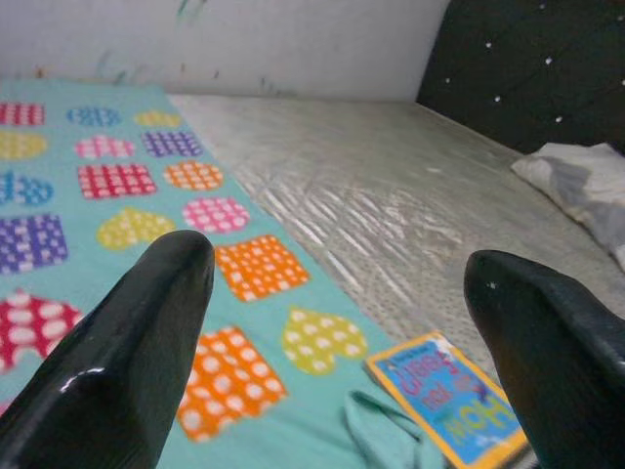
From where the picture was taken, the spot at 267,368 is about 487 mm away.
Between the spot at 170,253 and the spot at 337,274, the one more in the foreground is the spot at 170,253.
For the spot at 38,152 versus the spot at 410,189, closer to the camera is the spot at 38,152.
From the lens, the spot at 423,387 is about 508 mm away.
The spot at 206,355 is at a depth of 481 mm.
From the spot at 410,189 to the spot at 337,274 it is 476 mm.
